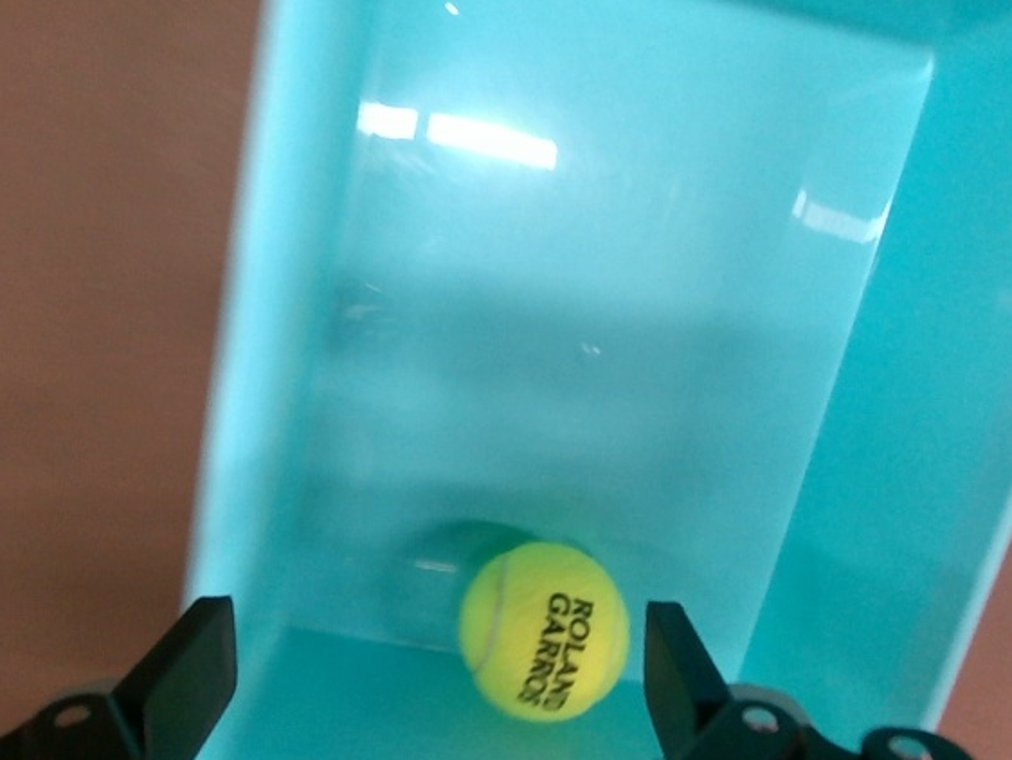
Q: Is the width of the tennis ball at <544, 627> above 3 centimetres? (yes/no)
A: yes
Q: How far is the tennis ball at <544, 627> from me, looking through this camera?
A: 27.1 centimetres
